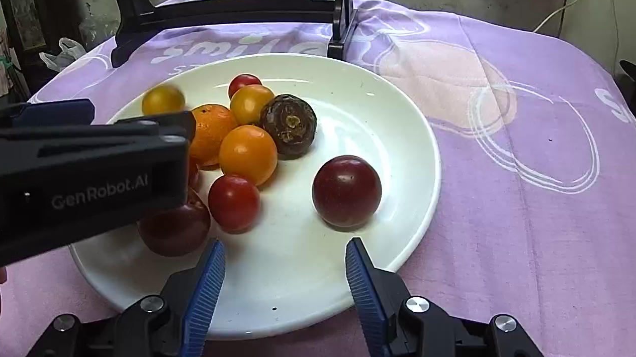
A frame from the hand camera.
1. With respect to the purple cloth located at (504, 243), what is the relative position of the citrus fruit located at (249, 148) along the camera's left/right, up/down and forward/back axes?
left by 15.7 centimetres; up by 5.9 centimetres; forward by 2.9 centimetres
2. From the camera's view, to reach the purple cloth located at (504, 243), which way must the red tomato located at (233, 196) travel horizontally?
right
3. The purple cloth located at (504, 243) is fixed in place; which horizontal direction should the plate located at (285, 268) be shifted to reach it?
right
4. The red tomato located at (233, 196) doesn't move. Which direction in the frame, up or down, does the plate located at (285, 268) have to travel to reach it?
up
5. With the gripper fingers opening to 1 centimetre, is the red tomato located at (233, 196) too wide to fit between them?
yes
